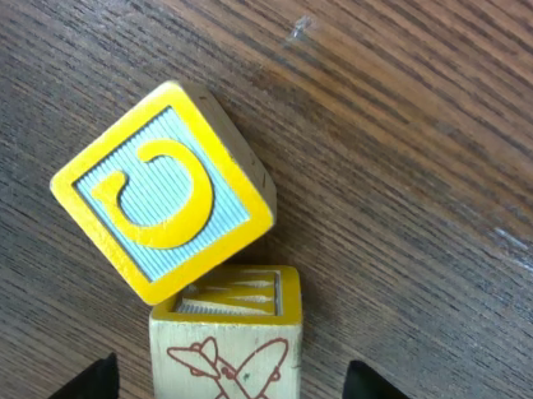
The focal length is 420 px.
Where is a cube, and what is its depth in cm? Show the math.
Position in the image: (227, 326)
Opposite edges: (152, 356), (300, 360)
Apparent span = √((300 - 152)² + (360 - 356)²) = 148 px
Physical span ≈ 2.8 cm
Depth = focal length × physical span / apparent span = 420 × 2.8 / 148 = 7.9 cm
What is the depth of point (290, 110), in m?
0.093
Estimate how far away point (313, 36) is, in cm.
8.8
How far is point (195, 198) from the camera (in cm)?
6.9
